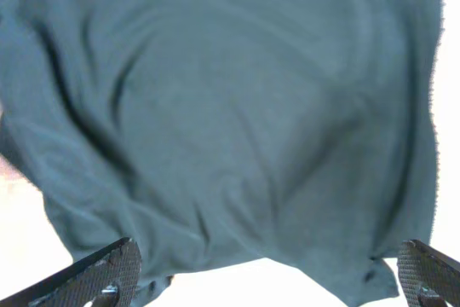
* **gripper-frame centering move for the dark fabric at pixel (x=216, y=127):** 2.3 inches to the left, then 1.1 inches down
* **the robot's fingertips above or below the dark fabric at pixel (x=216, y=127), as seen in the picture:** below
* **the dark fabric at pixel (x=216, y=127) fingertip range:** 8.7 inches
